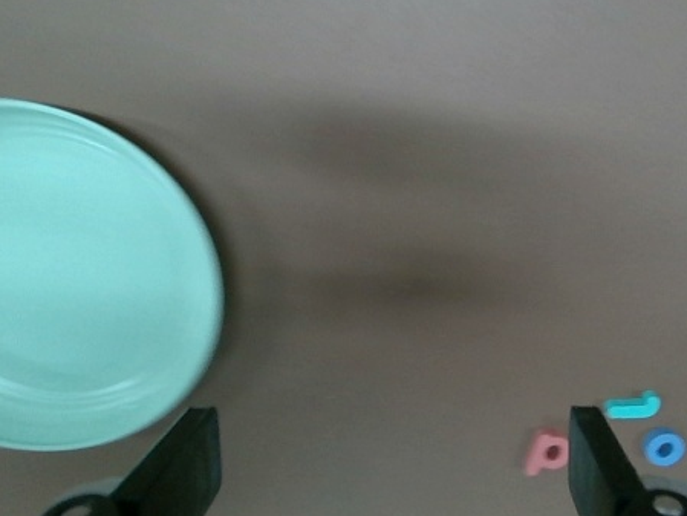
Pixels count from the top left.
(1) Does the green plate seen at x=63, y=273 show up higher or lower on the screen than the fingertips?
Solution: Higher
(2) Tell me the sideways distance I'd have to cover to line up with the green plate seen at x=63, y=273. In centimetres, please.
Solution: 19.8 centimetres to the left
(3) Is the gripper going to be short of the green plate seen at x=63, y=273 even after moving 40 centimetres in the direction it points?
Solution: No
